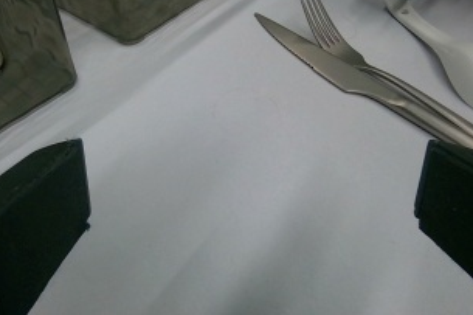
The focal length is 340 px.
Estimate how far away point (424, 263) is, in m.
0.149
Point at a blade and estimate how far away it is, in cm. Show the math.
Pixel: (351, 79)
Edges: (272, 35), (390, 102)
Size in pixels = √((390 − 272)² + (102 − 35)²) = 136 px
Real size ≈ 9.4 cm
Depth = focal length × real size / size in pixels = 340 × 9.4 / 136 = 23.5 cm
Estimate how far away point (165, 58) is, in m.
0.223
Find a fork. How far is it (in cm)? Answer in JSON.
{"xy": [332, 42], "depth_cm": 24.6}
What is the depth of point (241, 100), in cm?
20.4
